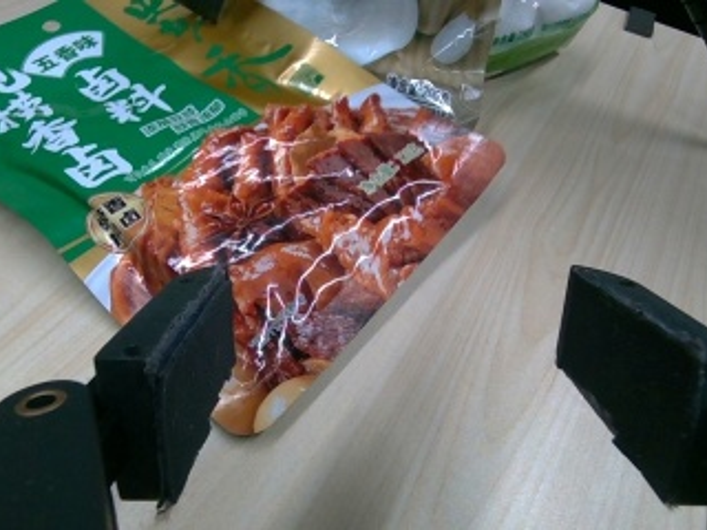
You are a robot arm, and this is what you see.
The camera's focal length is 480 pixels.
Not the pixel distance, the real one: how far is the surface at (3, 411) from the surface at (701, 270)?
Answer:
Measured in 3D, the distance from the surface at (3, 411) to the surface at (701, 270) is 25.3 centimeters.
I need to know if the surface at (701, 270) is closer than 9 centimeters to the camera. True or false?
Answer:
false
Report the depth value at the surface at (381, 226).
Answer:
In this image, the depth of the surface at (381, 226) is roughly 18.4 centimeters.
